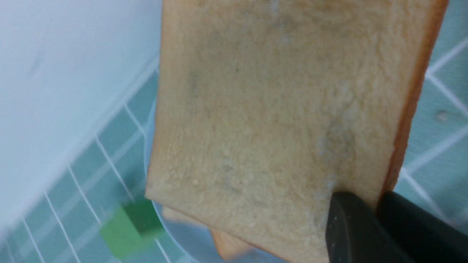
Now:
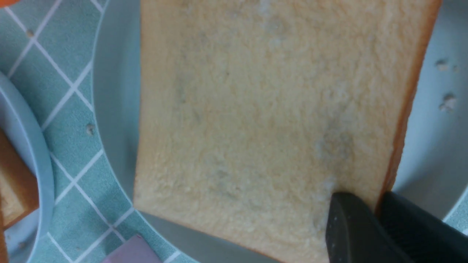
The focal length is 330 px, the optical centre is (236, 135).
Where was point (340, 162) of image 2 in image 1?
moved
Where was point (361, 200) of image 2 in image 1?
on the gripper
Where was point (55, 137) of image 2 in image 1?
hidden
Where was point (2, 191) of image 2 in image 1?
hidden
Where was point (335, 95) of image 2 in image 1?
moved
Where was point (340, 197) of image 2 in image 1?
on the gripper
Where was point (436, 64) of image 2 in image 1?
out of view
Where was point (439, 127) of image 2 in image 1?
out of view
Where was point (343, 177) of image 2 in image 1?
moved
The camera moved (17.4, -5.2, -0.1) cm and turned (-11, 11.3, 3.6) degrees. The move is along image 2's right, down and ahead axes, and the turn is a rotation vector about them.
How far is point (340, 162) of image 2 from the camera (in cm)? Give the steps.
In image 1: it moved, so can't triangulate
Estimated depth ≈ 11.2 cm
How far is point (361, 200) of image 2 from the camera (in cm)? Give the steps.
In image 1: it moves with the camera, so can't triangulate
Estimated depth ≈ 10.9 cm
